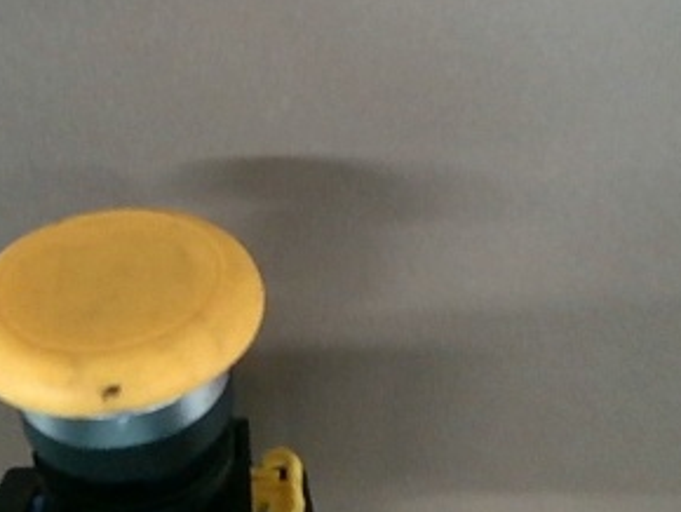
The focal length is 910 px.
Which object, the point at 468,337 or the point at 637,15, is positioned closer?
the point at 637,15

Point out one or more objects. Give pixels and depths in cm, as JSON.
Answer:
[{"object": "round orange cap", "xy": [113, 311], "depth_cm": 11.4}]

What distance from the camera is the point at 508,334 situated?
16.3 cm

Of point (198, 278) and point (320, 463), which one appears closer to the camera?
point (198, 278)

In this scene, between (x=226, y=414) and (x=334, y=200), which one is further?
(x=334, y=200)

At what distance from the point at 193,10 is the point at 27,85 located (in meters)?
0.03

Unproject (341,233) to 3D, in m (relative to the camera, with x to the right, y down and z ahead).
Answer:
(0.000, -0.004, 0.154)

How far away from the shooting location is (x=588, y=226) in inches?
6.03

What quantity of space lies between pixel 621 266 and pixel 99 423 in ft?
0.29

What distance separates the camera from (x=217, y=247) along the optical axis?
0.12 meters

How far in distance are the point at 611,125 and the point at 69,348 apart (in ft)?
0.29

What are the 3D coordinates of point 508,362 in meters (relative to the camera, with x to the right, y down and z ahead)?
(0.029, 0.018, 0.166)

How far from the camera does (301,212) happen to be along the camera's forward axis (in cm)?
15.2

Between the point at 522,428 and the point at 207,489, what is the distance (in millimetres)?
68

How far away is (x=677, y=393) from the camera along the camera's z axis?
0.17 metres

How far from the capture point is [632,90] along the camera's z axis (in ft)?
0.47

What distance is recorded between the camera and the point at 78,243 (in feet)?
0.41

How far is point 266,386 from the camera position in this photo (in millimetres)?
167
